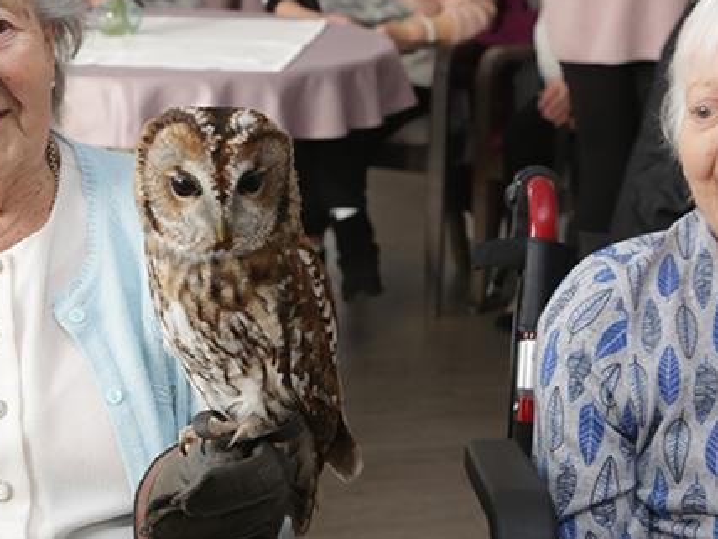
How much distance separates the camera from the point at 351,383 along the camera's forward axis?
3.97 metres

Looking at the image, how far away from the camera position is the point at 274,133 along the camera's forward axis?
3.33 feet

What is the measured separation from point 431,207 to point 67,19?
296 cm

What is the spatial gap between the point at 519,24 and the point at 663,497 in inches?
131

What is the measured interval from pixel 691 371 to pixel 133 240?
0.57 m

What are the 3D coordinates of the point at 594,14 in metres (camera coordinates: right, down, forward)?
(0.55, -0.59, 3.74)

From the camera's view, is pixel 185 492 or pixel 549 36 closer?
pixel 185 492

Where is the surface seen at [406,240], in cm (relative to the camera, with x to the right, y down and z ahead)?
(16, -9, 525)

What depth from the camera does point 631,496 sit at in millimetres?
1587

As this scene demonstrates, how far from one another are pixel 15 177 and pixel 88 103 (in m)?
1.94

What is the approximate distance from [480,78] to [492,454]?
287cm

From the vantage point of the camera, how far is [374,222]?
5472 mm

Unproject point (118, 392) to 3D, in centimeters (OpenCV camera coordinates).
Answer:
(-21, 11, 142)

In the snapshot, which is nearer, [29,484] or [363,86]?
[29,484]

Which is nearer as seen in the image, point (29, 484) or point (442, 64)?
point (29, 484)

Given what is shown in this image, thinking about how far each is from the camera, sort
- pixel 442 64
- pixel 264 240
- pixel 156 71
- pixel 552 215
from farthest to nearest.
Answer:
pixel 442 64
pixel 156 71
pixel 552 215
pixel 264 240

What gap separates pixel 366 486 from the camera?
3364 millimetres

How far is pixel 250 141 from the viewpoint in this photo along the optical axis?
1.00m

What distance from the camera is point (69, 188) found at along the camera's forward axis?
152cm

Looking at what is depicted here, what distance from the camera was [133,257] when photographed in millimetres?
1487

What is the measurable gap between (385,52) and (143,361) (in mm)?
2523

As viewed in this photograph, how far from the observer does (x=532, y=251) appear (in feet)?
6.18

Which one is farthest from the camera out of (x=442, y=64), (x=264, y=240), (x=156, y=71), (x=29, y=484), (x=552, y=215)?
(x=442, y=64)
